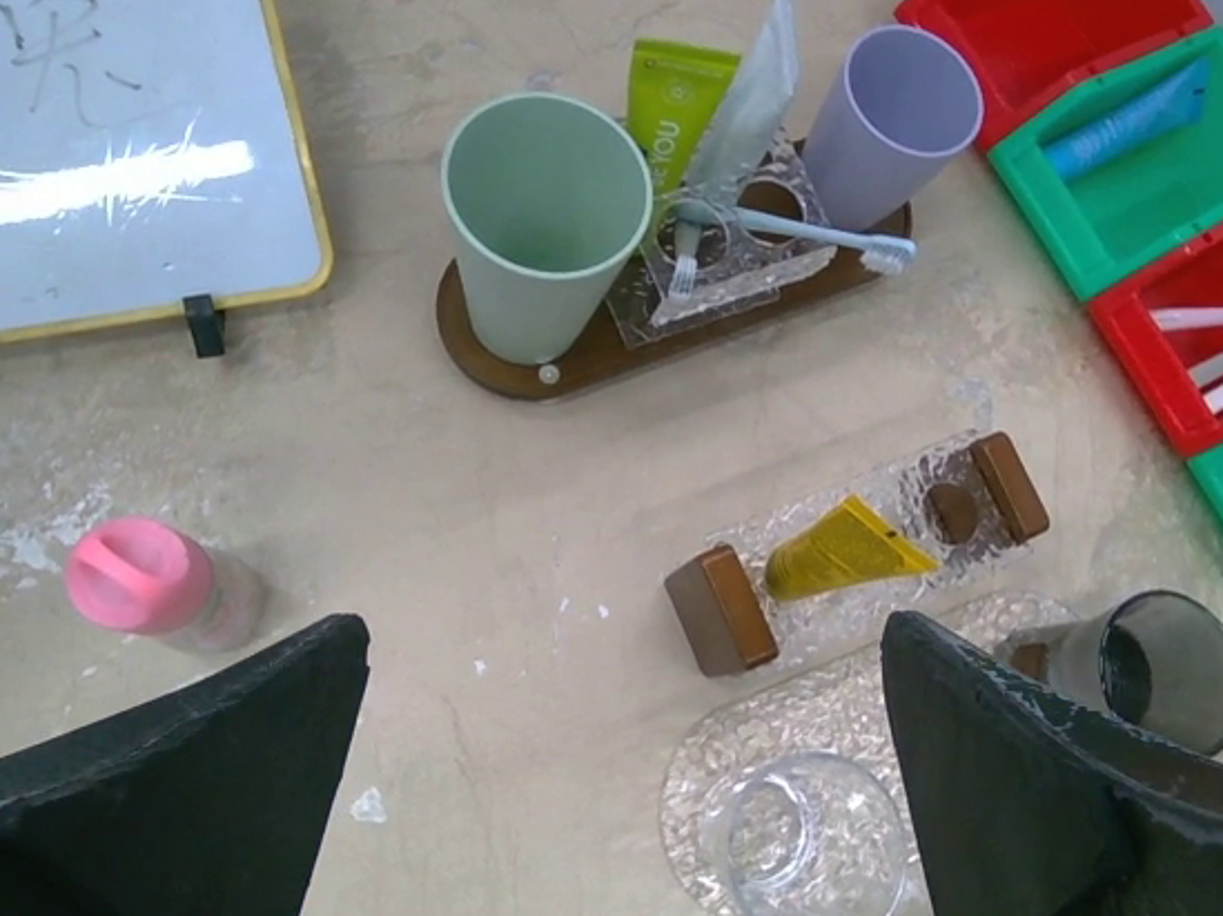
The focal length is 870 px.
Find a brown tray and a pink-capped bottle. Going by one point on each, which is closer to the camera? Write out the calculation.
Brown tray: at (598, 357), depth ≈ 48.2 cm
Pink-capped bottle: at (141, 578), depth ≈ 30.6 cm
Comparison: 30.6 < 48.2
Answer: pink-capped bottle
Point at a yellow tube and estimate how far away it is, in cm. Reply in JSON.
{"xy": [849, 547], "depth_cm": 36.8}
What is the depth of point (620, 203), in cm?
39.0
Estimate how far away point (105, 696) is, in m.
0.409
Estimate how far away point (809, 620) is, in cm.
49.9
